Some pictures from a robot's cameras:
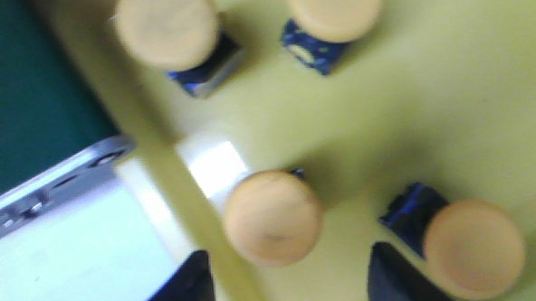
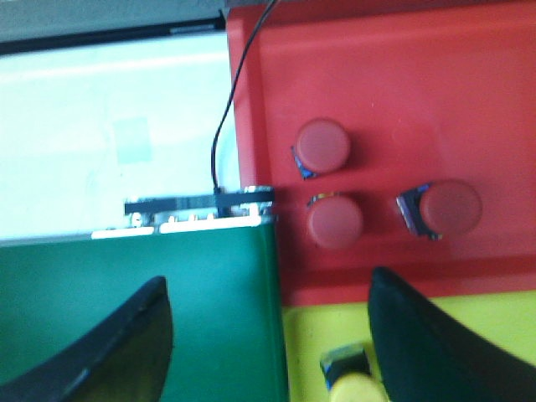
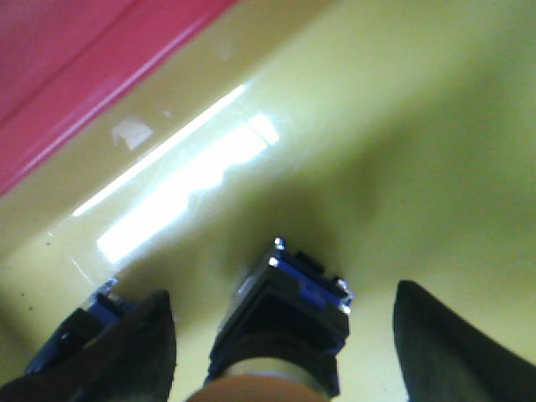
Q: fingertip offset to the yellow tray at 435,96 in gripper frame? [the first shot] The fingertips will meet the yellow tray at 435,96 after a gripper-frame move of 78 mm to the right, 16 mm up and 148 mm forward.
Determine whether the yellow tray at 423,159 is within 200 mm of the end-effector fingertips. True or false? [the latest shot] True
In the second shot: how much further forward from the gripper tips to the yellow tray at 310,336 Along the tool axis, the yellow tray at 310,336 sits beyond the tool tip by 182 mm.
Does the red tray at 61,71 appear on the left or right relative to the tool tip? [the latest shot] To grasp the red tray at 61,71, the jaws have to slide left.
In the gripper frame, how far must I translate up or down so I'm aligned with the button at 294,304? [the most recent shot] To bring the jaws onto the button at 294,304 vertically in the wrist view, the gripper should travel 2 mm up.
